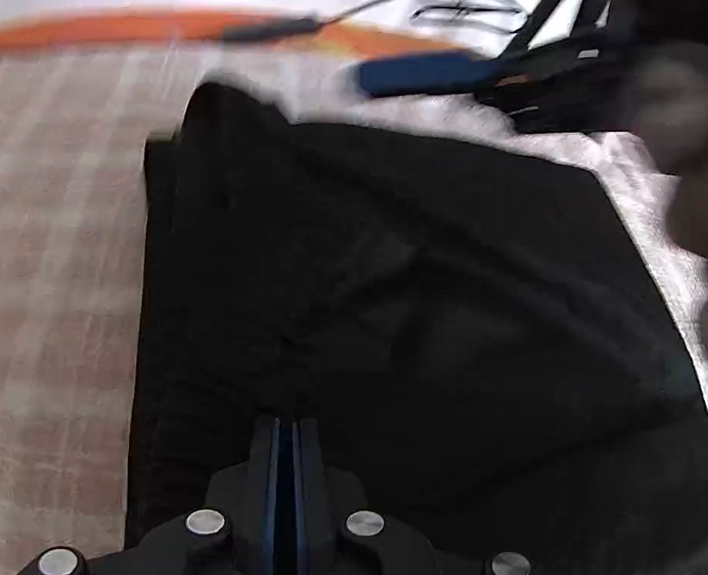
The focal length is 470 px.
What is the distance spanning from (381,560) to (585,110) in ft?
0.44

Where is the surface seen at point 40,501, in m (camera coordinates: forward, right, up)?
(0.102, -0.087, -0.062)

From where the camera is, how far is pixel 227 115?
0.19 m

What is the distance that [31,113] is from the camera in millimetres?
197

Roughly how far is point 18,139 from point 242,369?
0.577 feet

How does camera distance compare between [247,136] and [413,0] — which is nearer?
[247,136]

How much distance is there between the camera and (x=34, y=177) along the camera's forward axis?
0.561 ft

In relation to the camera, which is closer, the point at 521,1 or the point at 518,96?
the point at 518,96

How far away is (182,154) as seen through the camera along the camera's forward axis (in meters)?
0.17

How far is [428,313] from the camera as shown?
0.514ft

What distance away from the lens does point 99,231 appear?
0.531 ft

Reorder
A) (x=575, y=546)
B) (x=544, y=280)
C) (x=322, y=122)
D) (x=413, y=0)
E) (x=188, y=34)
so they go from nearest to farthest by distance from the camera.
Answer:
(x=575, y=546) < (x=544, y=280) < (x=322, y=122) < (x=188, y=34) < (x=413, y=0)

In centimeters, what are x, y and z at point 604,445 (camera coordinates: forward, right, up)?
(14.0, 8.9, -5.3)

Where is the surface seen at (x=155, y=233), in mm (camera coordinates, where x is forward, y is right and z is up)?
(157, -71, 20)

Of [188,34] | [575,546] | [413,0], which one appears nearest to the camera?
[575,546]

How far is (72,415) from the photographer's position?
0.12 m

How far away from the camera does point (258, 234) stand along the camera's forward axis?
158mm

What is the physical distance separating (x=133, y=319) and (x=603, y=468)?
0.17m

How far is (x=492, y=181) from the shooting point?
0.689ft

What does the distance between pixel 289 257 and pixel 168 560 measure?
0.11 meters

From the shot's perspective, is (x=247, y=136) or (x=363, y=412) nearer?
(x=363, y=412)

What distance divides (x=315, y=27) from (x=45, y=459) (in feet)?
0.98

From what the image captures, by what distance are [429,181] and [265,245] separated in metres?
0.08
